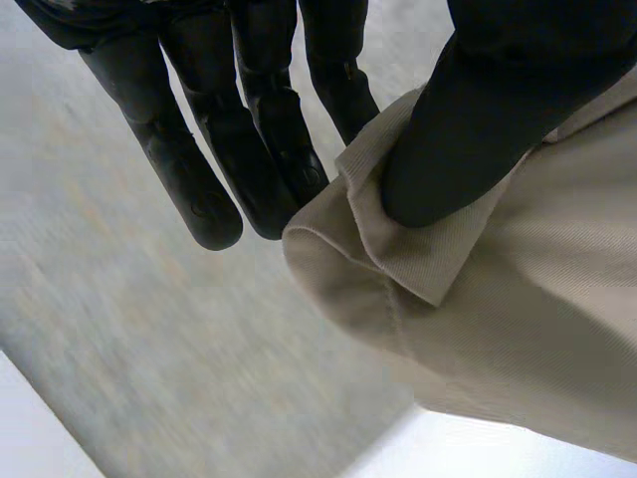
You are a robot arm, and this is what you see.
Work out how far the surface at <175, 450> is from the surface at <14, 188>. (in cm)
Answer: About 47.8 cm.
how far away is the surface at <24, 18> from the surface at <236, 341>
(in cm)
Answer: About 61.9 cm.
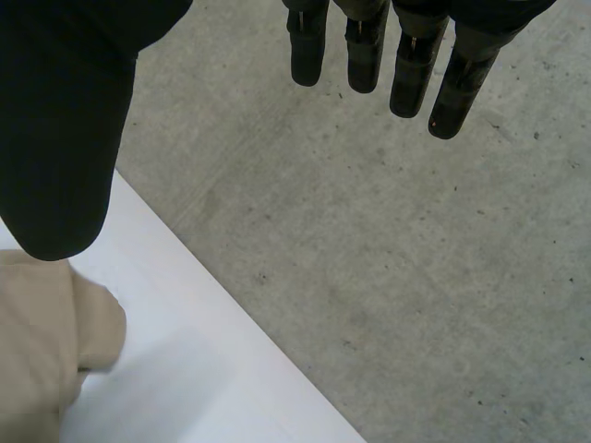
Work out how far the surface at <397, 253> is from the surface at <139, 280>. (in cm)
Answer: About 43.8 cm.
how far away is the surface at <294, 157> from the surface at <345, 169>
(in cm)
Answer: About 10.0 cm.
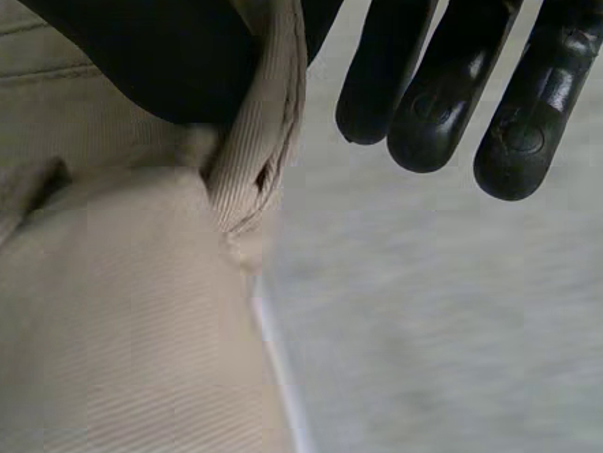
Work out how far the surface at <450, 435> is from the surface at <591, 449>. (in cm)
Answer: About 14.6 cm.
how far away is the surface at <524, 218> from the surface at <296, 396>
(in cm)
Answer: About 34.9 cm.
